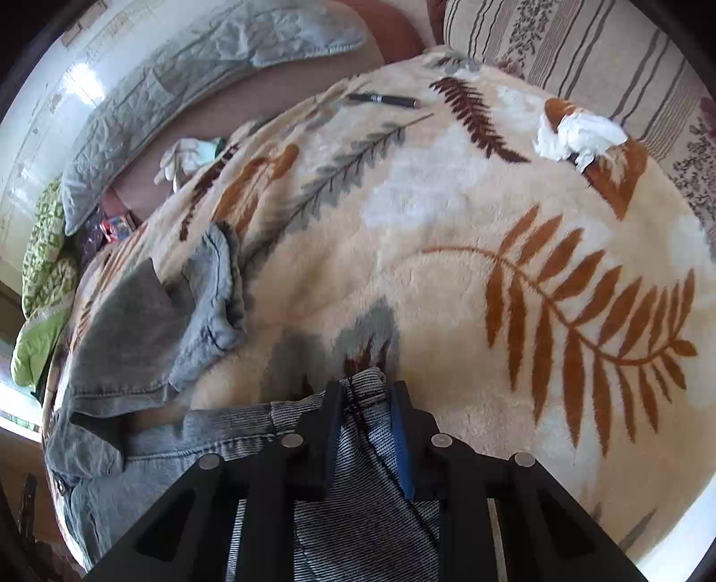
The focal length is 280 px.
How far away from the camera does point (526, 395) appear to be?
0.355 feet

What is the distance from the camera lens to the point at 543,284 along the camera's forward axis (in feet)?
0.409

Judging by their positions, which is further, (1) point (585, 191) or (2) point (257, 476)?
(1) point (585, 191)

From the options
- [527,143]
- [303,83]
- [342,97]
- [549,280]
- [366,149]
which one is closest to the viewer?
[549,280]

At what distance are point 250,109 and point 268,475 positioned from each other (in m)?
0.557

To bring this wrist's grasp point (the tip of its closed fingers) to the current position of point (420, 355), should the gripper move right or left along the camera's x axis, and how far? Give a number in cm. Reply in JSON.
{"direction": "right", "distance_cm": 2.7}

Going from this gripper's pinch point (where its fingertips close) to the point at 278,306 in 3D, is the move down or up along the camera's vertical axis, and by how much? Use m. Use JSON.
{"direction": "up", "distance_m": 0.043}

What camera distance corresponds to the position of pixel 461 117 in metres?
0.207

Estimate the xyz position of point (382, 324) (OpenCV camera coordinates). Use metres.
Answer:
(0.011, 0.004, 0.150)

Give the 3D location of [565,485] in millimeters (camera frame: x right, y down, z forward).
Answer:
(94, 79, 83)

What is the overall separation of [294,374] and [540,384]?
0.128 m

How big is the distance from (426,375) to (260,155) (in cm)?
34.0

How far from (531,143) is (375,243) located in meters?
0.165

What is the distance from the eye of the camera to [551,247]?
130 mm

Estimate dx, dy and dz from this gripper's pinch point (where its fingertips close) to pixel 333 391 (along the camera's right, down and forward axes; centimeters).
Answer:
(-1.3, -0.6, -2.1)

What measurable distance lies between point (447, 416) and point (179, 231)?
14.63 inches

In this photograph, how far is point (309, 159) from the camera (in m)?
0.252

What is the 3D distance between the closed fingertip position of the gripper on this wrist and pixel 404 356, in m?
0.027

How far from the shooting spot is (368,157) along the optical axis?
0.220 meters

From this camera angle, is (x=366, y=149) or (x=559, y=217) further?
(x=366, y=149)

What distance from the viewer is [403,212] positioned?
17.7 centimetres

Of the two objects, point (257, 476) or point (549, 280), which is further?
point (549, 280)

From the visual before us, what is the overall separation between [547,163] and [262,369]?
247mm

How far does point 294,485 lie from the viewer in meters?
0.063

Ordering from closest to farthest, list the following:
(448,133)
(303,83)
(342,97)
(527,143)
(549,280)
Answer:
(549,280)
(527,143)
(448,133)
(342,97)
(303,83)

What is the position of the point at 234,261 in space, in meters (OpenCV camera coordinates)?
(-0.093, -0.040, 0.180)

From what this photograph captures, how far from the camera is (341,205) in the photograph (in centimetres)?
20.4
